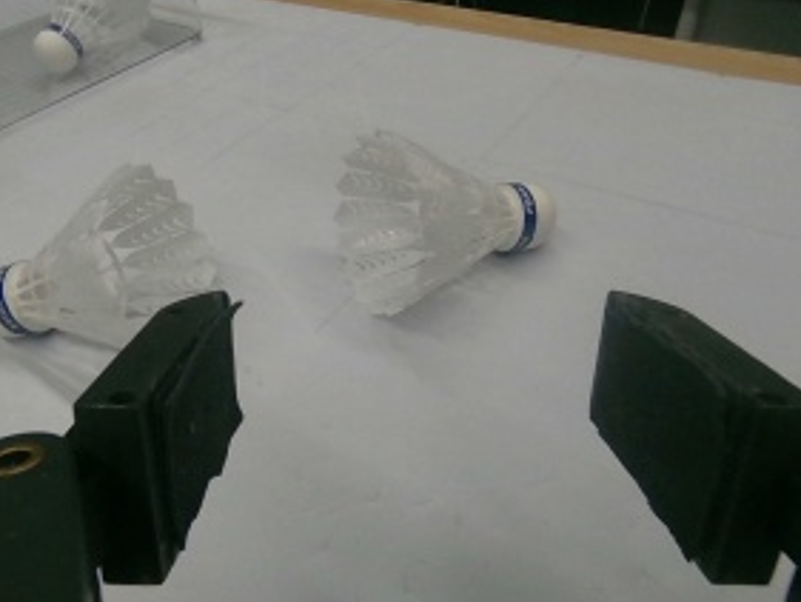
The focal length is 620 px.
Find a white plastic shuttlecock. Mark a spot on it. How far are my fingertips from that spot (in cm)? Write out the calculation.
Where the fingertips would meet: at (415, 355), depth ≈ 11.2 cm
White plastic shuttlecock: at (423, 218), depth ≈ 19.9 cm
Forward = object depth - fingertip depth = 19.9 - 11.2 = 8.7 cm
Right of the fingertips ≈ 0.9 cm
Down from the fingertips ≈ -3.9 cm
Distance = √(forward² + right² + down²) = √(8.7² + 0.9² + (-3.9)²) = 9.6 cm
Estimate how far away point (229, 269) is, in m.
0.24
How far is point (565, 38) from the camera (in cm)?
39.9
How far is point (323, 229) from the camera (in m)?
0.26
